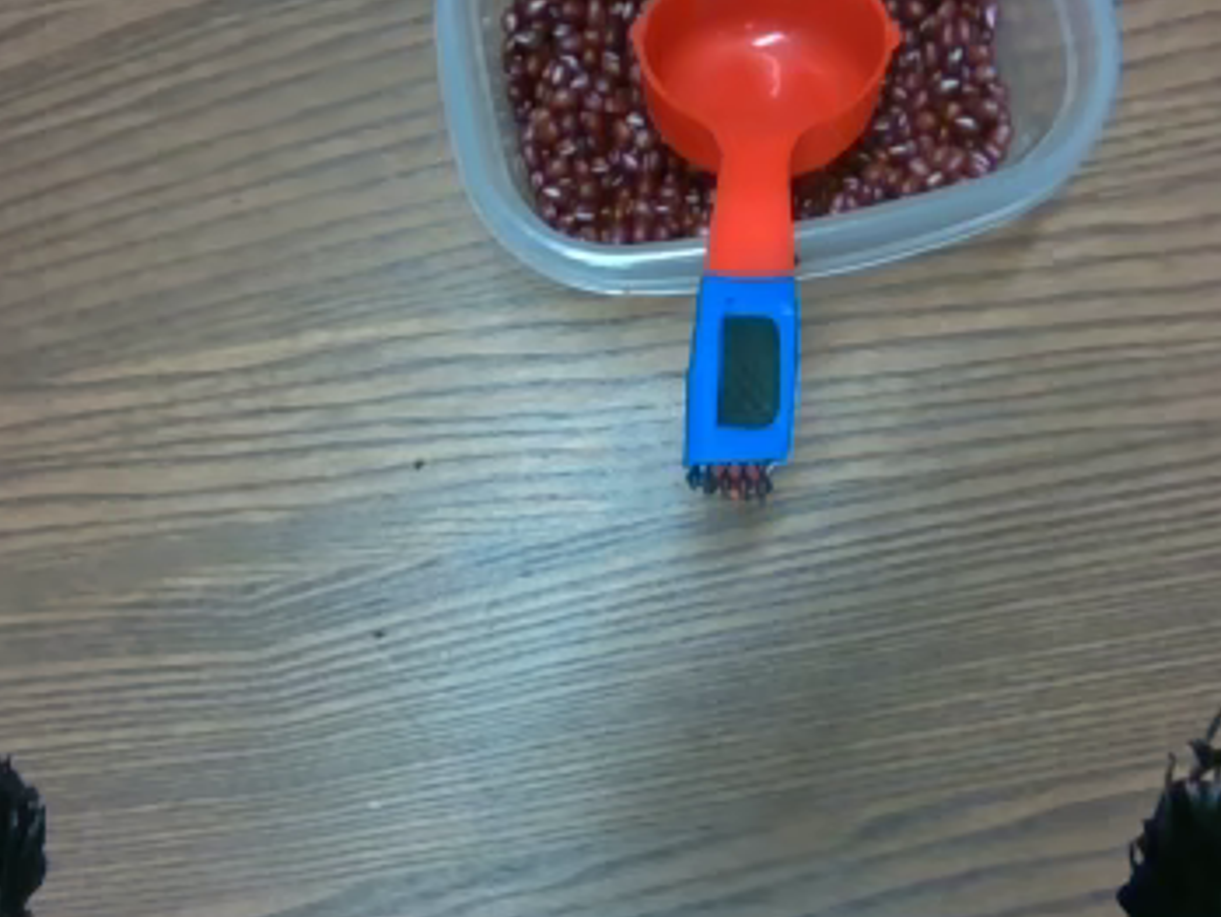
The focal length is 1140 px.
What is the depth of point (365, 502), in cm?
34.0
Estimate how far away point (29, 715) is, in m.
0.339
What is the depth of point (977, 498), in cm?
32.7
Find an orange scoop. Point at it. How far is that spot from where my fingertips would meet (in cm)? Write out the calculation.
Where the fingertips would meet: pixel (593, 835), depth ≈ 9.5 cm
Orange scoop: pixel (764, 33), depth ≈ 31.7 cm
Forward = object depth - fingertip depth = 31.7 - 9.5 = 22.2 cm
Right of the fingertips ≈ 4.7 cm
Down from the fingertips ≈ -14.2 cm
Distance = √(forward² + right² + down²) = √(22.2² + 4.7² + (-14.2)²) = 26.8 cm
